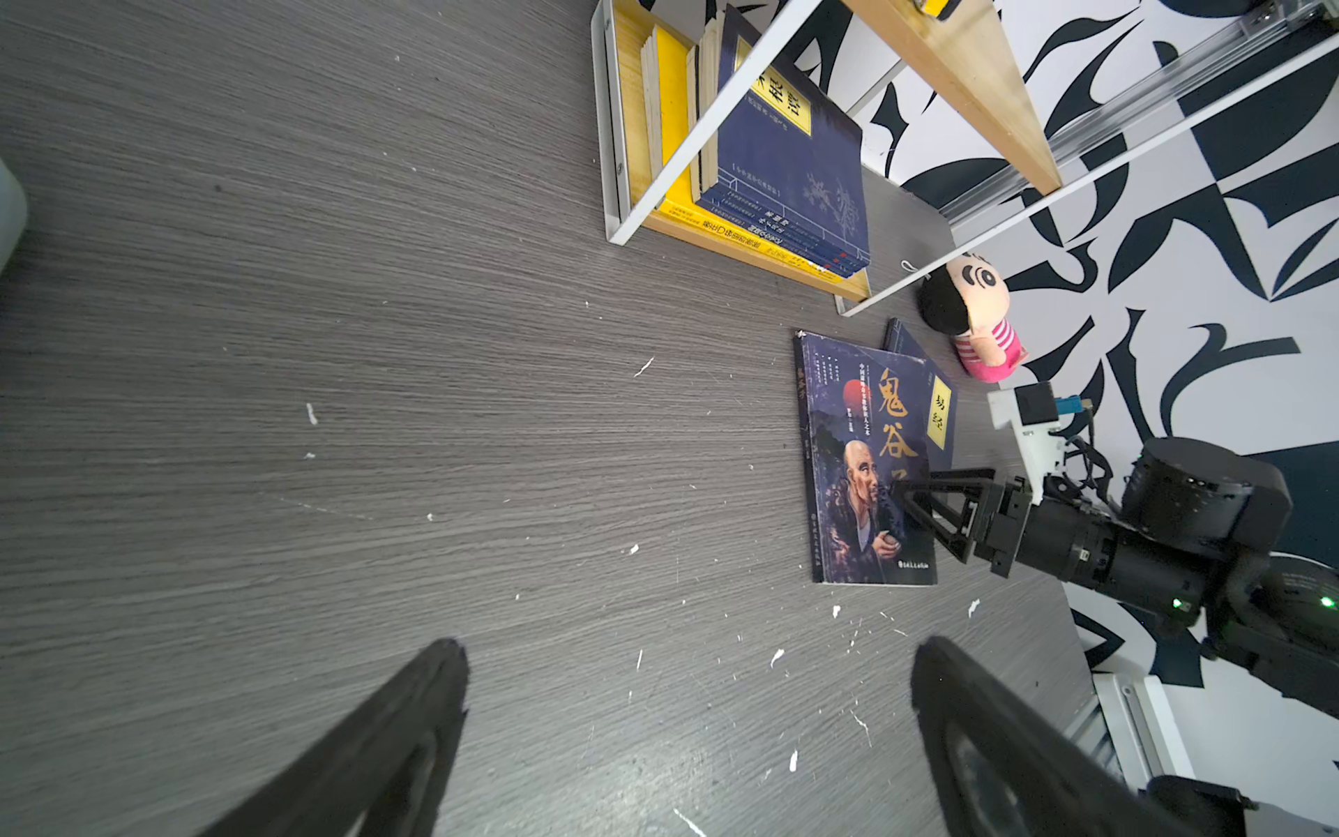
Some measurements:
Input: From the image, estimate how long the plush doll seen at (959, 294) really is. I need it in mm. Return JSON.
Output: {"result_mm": 169}
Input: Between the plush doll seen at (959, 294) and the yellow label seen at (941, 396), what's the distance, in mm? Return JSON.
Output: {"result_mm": 126}
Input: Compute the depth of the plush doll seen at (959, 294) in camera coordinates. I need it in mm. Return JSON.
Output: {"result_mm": 594}
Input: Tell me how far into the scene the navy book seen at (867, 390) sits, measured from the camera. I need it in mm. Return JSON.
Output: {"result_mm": 481}
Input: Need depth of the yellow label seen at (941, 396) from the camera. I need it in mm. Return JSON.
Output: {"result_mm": 576}
